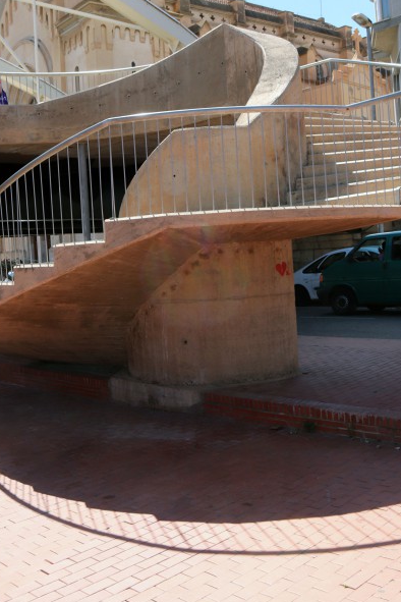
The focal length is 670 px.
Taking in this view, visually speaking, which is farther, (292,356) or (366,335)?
(366,335)

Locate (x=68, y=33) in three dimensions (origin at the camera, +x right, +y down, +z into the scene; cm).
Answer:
(-578, -1173, 2875)

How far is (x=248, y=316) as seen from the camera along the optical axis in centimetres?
768

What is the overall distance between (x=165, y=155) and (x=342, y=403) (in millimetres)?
3017

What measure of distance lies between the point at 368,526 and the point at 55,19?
29580mm

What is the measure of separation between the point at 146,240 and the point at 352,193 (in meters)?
2.28

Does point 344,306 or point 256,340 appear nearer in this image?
point 256,340

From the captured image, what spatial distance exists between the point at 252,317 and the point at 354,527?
11.6 ft

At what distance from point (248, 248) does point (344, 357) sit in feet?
9.56

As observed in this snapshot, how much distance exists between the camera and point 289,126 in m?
7.06

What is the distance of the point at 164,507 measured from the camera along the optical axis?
5.01 meters

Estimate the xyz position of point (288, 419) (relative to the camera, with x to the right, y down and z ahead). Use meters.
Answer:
(0.86, 1.15, 6.64)

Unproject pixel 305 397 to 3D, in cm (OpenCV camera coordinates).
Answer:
(109, 100, 703)

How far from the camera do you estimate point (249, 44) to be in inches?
339

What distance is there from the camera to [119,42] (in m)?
27.8

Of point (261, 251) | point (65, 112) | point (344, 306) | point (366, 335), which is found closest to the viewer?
point (261, 251)

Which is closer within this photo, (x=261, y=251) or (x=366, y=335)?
(x=261, y=251)

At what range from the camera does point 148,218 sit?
589 cm

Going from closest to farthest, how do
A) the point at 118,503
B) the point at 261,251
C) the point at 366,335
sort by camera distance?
the point at 118,503 → the point at 261,251 → the point at 366,335

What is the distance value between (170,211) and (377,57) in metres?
24.0

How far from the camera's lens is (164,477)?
5.62 meters

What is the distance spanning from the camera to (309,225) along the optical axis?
651cm

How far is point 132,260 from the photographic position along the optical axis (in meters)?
6.52
